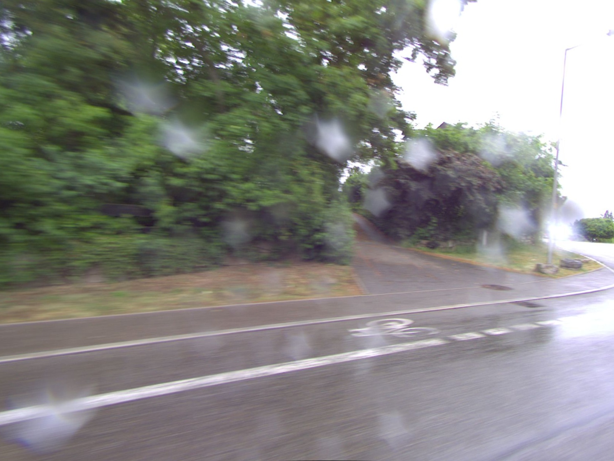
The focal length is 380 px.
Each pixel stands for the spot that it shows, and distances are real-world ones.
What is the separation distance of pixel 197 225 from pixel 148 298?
2.24 m

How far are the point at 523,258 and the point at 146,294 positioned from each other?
530 inches

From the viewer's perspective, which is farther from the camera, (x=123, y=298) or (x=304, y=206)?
(x=304, y=206)

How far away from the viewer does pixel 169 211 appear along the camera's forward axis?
7.50m

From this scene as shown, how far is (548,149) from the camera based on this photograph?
1644 cm

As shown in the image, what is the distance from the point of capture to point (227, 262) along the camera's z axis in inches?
364

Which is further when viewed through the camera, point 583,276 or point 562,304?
point 583,276

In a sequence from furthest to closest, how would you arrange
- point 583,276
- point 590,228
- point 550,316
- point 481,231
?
point 590,228
point 481,231
point 583,276
point 550,316

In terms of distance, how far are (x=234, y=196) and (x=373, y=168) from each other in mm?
12608

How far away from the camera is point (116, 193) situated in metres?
7.51

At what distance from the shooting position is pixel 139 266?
7.87m

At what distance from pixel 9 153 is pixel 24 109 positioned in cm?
125

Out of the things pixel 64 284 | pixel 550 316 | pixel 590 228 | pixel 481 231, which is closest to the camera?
pixel 550 316

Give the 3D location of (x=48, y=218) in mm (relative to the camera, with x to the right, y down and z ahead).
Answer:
(-4476, -201, 6848)

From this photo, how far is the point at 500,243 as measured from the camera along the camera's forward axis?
59.4 ft

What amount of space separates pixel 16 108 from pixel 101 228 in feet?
7.58

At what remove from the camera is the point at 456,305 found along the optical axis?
7.22 meters

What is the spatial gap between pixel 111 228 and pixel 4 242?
1.58 metres

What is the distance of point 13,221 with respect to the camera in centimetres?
673

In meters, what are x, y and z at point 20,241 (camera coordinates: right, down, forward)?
(-4.85, 0.17, 6.74)

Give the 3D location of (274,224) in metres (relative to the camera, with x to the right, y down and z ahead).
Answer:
(-0.90, -0.15, 10.86)

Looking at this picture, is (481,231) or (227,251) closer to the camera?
(227,251)

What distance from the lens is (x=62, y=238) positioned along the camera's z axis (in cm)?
693
